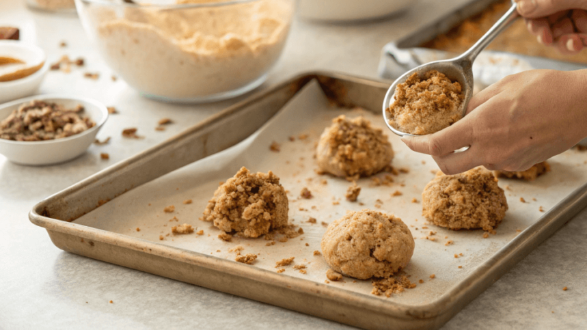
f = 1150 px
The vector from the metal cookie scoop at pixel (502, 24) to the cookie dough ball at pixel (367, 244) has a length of 21.5 centimetres.
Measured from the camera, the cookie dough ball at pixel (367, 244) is 78.7 centimetres away.
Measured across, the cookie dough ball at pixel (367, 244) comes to 6.4 centimetres.
